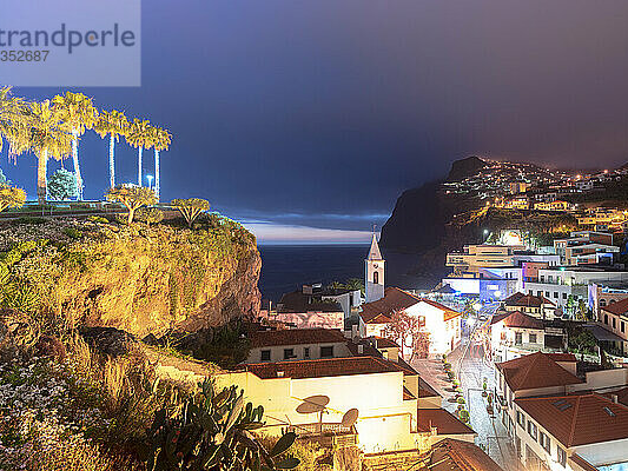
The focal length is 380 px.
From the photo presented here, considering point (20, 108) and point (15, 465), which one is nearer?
point (15, 465)

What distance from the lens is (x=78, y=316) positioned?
1204cm

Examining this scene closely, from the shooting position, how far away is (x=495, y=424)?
23221 millimetres

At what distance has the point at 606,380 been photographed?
22.7 m

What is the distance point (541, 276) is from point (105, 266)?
172 ft

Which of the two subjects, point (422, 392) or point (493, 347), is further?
point (493, 347)

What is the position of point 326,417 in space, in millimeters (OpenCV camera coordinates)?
(524, 7356, 15189)

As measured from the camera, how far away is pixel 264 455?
23.8 feet

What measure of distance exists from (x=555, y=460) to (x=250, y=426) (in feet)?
54.9

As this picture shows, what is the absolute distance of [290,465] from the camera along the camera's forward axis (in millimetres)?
6994

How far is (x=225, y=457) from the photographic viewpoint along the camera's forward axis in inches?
244

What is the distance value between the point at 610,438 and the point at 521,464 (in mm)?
4700

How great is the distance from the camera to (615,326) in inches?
1237

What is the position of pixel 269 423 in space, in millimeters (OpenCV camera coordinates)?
(-1726, 7254, 14527)

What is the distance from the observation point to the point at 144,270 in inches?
629

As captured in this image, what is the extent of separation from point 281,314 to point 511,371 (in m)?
17.7

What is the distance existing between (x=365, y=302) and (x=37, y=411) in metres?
45.2

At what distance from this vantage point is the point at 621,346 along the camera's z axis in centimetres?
3019

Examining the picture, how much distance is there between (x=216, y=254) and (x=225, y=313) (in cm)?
382

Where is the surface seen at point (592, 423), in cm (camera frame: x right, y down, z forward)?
(1276, 863, 1716)

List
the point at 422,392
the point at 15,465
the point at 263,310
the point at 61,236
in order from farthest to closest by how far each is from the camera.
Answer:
the point at 263,310 > the point at 422,392 > the point at 61,236 > the point at 15,465

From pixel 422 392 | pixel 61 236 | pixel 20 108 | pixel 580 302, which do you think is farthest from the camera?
pixel 580 302

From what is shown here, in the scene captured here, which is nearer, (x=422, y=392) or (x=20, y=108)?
(x=422, y=392)
